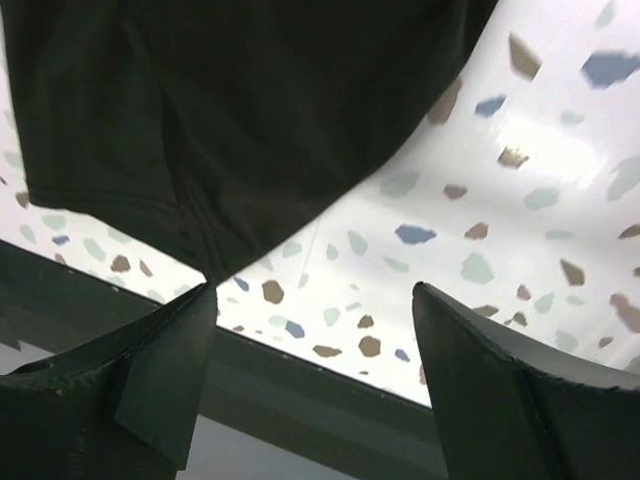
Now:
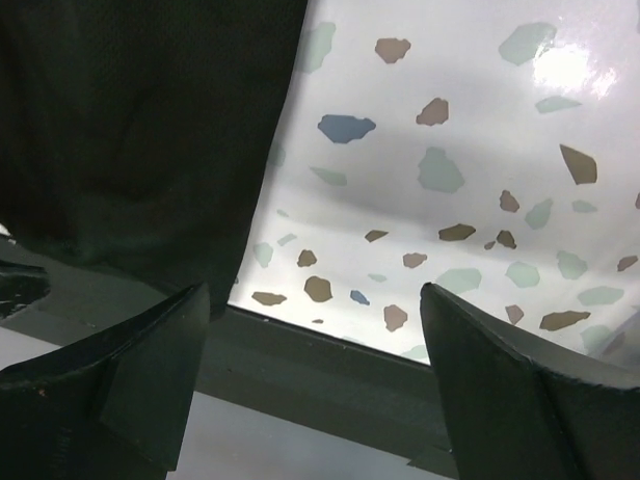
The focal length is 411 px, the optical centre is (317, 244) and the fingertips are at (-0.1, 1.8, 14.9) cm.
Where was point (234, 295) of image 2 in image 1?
[297, 347]
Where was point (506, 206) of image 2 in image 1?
[521, 295]
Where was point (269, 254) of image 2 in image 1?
[336, 316]
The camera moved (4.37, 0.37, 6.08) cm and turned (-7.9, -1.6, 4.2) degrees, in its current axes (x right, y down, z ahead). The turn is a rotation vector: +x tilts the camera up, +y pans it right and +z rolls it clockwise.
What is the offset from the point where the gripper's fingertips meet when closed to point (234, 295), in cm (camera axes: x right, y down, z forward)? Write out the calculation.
Same point in image 1: (297, 347)
Lens distortion: small
Without the rotation = (297, 347) rotated by (7.9, 1.6, -4.2) degrees = (314, 289)
Shift in x = 314 - 234 = 80 px
Pixels from centre = 314 - 317 = -3 px
Depth = (focal length * move right - pixels from centre * move ahead) / shift = (411 * 4.37 - (-3) * 6.08) / 80 = (1796.07 - (-18.24)) / 80 = 1814.31 / 80 = 22.7 cm
Right of the camera = (x - centre x) * depth / focal length = (234 - 317) * 22.7 / 411 = -4.6 cm
Down from the camera = (y - centre y) * depth / focal length = (295 - 244) * 22.7 / 411 = 2.8 cm
From the fingertips = (right, down, depth) - fingertips = (-4.6, 2.8, 22.7) - (-0.1, 1.8, 14.9) = (-4.5, 1.0, 7.8) cm
Between the fingers? no
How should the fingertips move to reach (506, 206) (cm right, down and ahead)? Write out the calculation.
Same point in image 1: (521, 295)
Lens distortion: small
Without the rotation = (521, 295) rotated by (7.9, 1.6, -4.2) degrees = (536, 223)
Shift in x = 536 - 506 = 30 px
Pixels from centre = 536 - 317 = 219 px
Depth = (focal length * move right - pixels from centre * move ahead) / shift = (411 * 4.37 - 219 * 6.08) / 30 = (1796.07 - 1331.52) / 30 = 464.55 / 30 = 15.5 cm
Right of the camera = (x - centre x) * depth / focal length = (506 - 317) * 15.5 / 411 = 7.1 cm
Down from the camera = (y - centre y) * depth / focal length = (206 - 244) * 15.5 / 411 = -1.4 cm
From the fingertips = (right, down, depth) - fingertips = (7.1, -1.4, 15.5) - (-0.1, 1.8, 14.9) = (7.2, -3.2, 0.6) cm
Between the fingers? no
